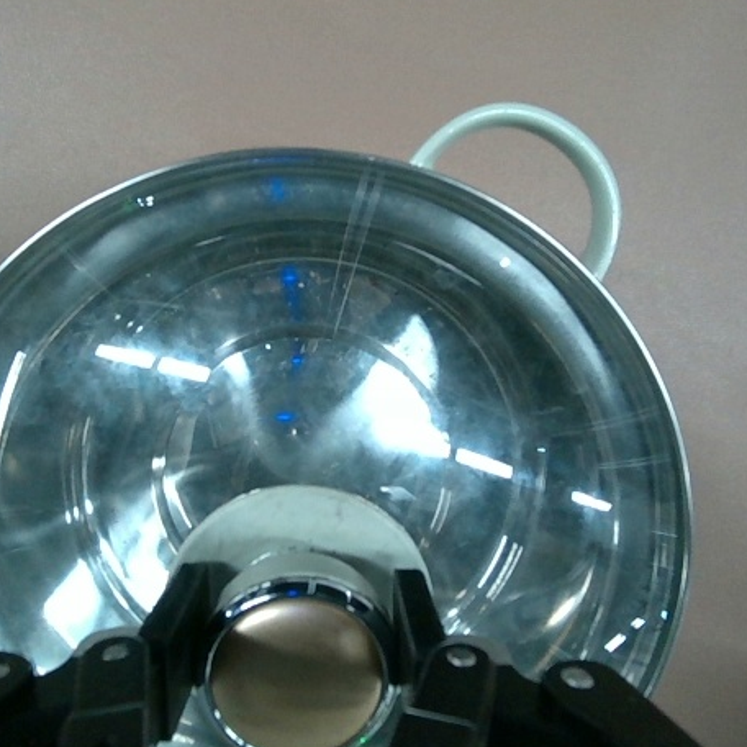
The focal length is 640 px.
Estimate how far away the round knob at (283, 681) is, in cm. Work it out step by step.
Real size ≈ 3.8 cm
Edge pixels: (211, 700), (380, 657)
Size in the image = √((380 − 211)² + (700 − 657)²) = 174 px
Depth = focal length × real size ÷ size in the image = 640 × 3.8 ÷ 174 = 14.0 cm
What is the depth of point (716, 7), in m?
0.308
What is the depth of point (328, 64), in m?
0.300
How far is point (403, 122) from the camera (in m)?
0.305
